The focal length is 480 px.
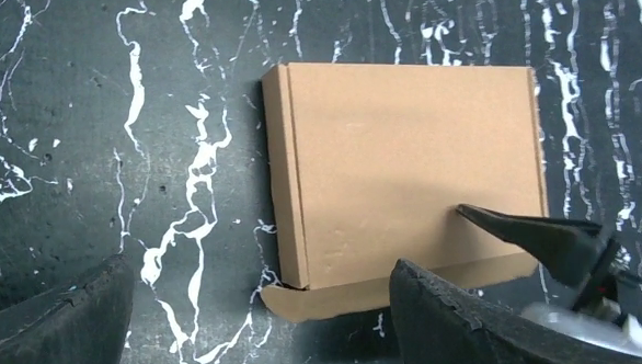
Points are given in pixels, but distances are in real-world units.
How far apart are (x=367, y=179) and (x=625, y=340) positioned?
14.9 cm

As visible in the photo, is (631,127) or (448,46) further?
(631,127)

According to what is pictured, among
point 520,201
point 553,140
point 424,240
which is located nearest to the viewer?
point 424,240

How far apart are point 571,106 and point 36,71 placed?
1.345 feet

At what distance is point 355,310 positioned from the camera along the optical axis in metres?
0.30

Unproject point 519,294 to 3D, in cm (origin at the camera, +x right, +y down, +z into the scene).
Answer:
(15.5, 8.9, 38.6)

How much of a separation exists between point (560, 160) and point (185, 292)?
1.068 ft

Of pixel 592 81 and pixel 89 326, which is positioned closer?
pixel 89 326

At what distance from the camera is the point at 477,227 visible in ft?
1.09

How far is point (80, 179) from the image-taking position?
24.8 cm

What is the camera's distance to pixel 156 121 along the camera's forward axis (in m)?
0.27

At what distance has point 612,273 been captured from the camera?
0.27 meters

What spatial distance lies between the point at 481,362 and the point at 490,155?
0.27 meters

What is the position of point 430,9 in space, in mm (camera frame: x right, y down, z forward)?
(80, -128, 369)

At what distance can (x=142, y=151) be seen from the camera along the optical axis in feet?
0.87

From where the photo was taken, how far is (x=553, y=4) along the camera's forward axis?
0.43 metres

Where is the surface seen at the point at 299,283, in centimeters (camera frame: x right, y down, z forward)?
(-1.3, 6.0, 27.6)

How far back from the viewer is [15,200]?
0.764ft

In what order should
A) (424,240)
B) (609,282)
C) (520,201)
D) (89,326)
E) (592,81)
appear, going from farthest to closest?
(592,81), (520,201), (424,240), (609,282), (89,326)

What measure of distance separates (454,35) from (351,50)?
0.09 meters

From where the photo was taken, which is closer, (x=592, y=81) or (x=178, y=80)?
(x=178, y=80)

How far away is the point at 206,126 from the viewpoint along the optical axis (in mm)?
283

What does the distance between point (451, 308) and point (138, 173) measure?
21.1 cm
